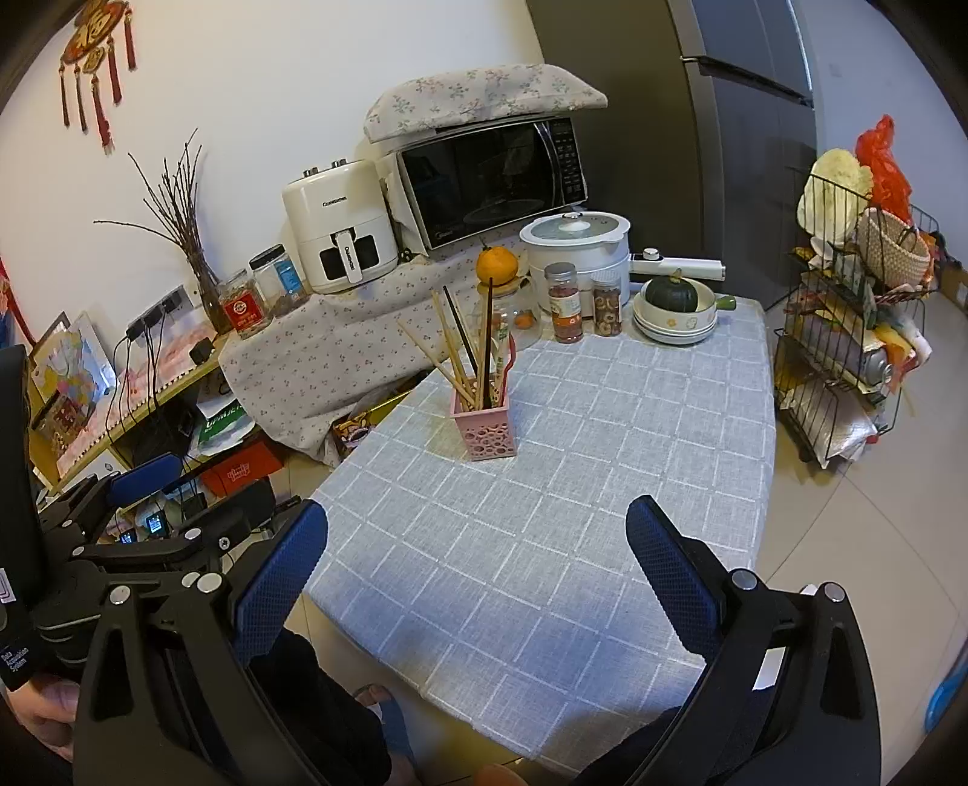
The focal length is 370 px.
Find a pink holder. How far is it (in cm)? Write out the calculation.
Location: (489, 432)
Endpoints: (457, 426), (510, 419)
Size in the image = √((510 − 457)² + (426 − 419)²) = 53 px
Physical size ≈ 6.9 cm
Depth = focal length × physical size / size in the image = 370 × 6.9 / 53 = 48.2 cm
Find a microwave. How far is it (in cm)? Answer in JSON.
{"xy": [455, 184], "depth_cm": 71.2}
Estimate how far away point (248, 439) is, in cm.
93.1
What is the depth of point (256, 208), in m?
0.802
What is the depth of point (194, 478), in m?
0.866
